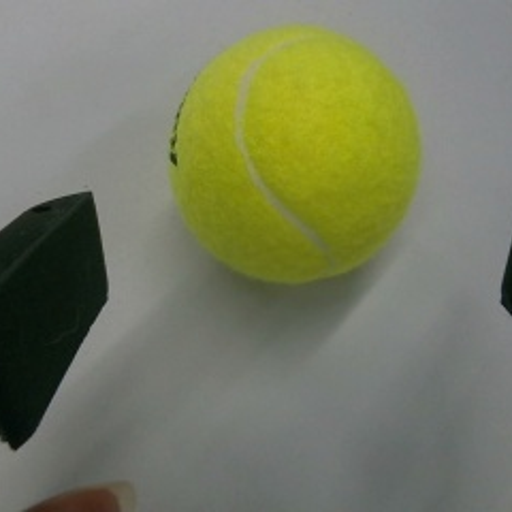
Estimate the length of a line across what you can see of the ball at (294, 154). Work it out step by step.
Actual span ≈ 6.1 cm
Opposite edges: (169, 154), (419, 154)
Span in pixels = 419 - 169 = 250 px
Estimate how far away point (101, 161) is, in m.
0.156
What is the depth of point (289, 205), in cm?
10.3
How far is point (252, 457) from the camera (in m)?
0.130
